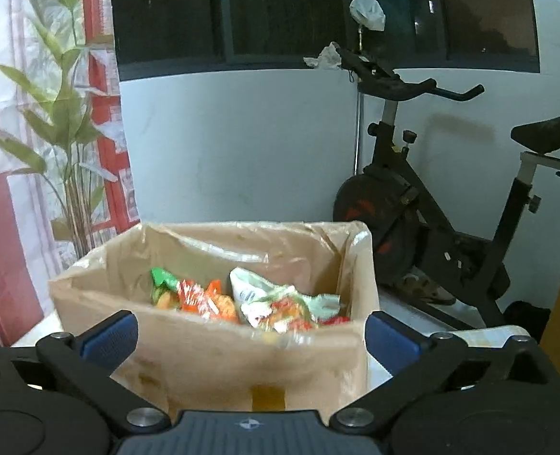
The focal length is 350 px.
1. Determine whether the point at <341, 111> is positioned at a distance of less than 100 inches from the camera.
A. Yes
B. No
A
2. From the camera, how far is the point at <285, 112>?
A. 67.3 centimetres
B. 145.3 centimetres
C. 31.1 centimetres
B
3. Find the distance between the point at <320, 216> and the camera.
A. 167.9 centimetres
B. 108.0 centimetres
A
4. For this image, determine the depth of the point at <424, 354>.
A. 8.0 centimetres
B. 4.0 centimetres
A
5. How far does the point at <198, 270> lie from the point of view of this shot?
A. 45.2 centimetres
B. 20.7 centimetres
A
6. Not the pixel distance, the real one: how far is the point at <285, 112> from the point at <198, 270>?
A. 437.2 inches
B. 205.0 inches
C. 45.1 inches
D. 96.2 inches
C
